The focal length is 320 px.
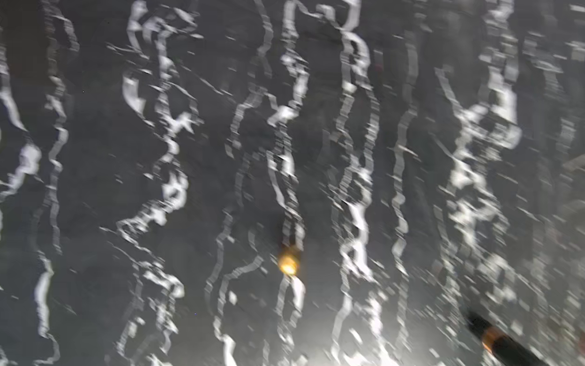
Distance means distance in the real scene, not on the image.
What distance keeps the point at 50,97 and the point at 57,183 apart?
0.060 m

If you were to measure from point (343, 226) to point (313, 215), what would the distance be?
0.089ft

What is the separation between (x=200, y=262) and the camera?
0.886 feet

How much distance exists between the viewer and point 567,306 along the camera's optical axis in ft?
0.835

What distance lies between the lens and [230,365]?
26.9cm

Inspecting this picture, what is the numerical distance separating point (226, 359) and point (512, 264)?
0.877ft

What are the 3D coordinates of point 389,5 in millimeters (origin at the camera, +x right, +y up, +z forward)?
(82, 136, 263)

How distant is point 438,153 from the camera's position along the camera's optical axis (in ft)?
0.856

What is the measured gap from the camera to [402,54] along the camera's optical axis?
262 millimetres

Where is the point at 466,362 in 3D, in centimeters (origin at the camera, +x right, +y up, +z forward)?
(16.1, -15.6, 25.9)

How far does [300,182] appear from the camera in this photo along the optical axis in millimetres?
267

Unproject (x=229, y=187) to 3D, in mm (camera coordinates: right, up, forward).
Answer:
(-49, -5, 269)

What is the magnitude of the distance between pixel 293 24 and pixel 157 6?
0.338 ft

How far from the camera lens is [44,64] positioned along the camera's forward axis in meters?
0.275

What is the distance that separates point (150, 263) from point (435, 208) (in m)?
0.242

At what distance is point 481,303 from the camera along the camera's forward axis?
0.848ft

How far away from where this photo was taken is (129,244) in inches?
10.73

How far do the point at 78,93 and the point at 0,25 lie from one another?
0.219 feet
